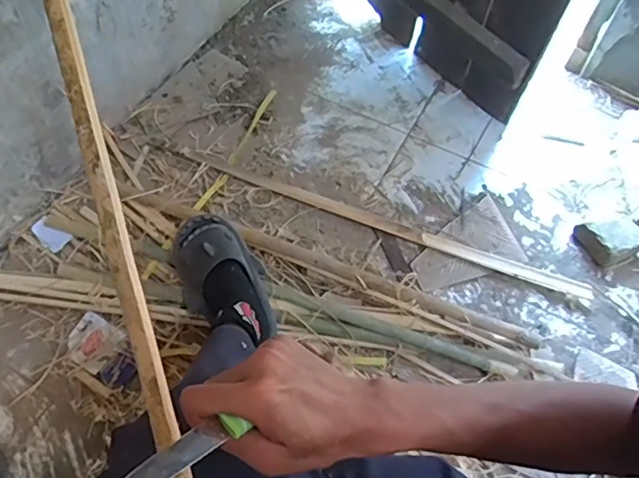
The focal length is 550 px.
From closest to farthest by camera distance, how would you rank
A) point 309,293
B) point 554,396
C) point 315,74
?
point 554,396
point 309,293
point 315,74

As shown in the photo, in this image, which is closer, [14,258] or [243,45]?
[14,258]

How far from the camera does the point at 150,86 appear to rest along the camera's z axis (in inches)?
54.19

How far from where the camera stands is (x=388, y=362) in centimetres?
105.1

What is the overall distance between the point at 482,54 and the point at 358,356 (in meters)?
0.804

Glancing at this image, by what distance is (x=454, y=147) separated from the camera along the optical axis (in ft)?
4.523

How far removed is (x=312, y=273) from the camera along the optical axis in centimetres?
110.4

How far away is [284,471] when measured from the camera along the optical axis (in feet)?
1.187

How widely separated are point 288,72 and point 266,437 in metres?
1.286

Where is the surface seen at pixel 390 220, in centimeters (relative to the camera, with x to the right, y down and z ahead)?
(15.8, -4.2, 123.4)

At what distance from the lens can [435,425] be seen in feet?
1.329

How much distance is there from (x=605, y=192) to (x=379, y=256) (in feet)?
2.030

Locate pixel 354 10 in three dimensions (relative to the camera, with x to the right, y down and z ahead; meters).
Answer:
(0.107, -0.710, 1.703)

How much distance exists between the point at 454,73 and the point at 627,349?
0.806 metres

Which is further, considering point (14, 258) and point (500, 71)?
point (500, 71)

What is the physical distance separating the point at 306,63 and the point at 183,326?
840mm

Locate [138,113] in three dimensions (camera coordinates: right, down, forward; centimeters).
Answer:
(-44.5, -31.0, 134.9)

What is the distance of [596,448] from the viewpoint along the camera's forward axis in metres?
0.440

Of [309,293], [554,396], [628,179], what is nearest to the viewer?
[554,396]

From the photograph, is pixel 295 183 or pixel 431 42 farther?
pixel 431 42

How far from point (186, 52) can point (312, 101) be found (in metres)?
0.373

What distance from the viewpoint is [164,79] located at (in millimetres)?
1415

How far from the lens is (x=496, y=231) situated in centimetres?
124.6
